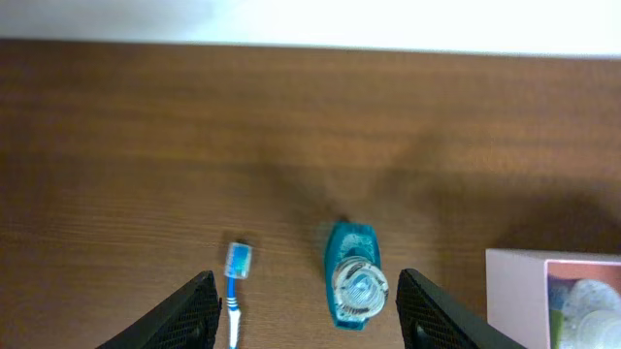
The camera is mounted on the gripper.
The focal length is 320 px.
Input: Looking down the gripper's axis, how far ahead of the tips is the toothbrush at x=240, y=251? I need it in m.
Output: Roughly 0.204 m.
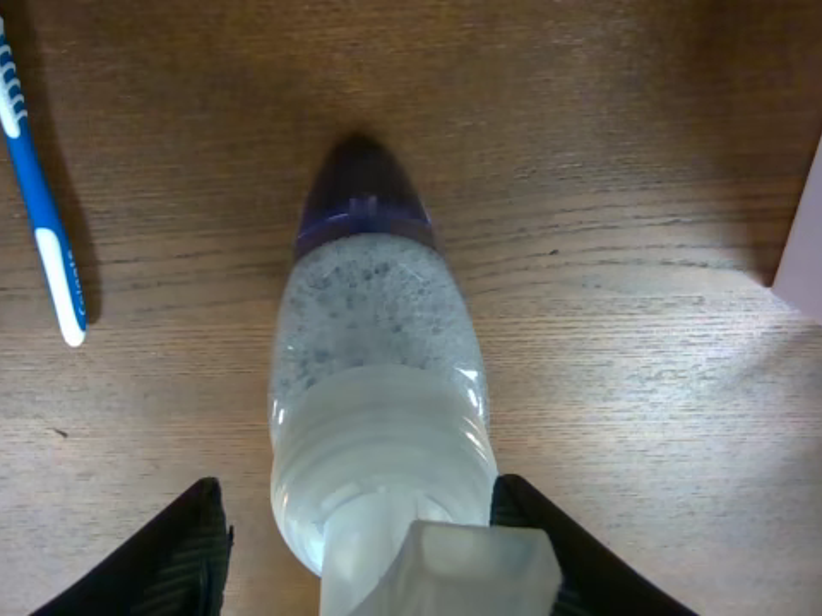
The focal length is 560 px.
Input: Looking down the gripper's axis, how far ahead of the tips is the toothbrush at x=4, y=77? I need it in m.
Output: Roughly 0.113 m.
